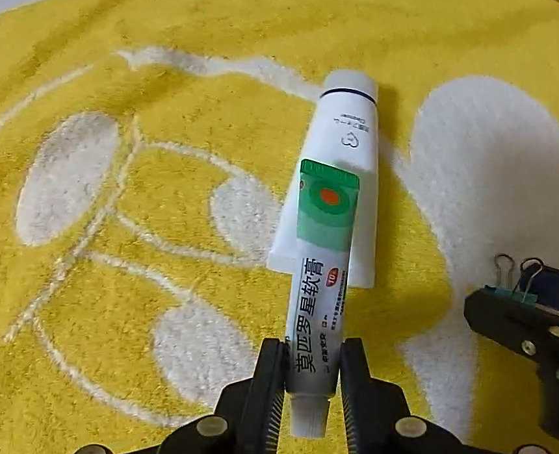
Locate a small ointment tube with one point. 318,282
Please tell me the depth of the yellow towel at 46,309 as seen from the camera. Tell me briefly. Relative to the camera, the yellow towel at 46,309 sits at a depth of 153 mm.
depth of the white cream tube at 337,173
Tell me briefly. Along the camera's viewing axis, the white cream tube at 337,173 is 143 mm out.
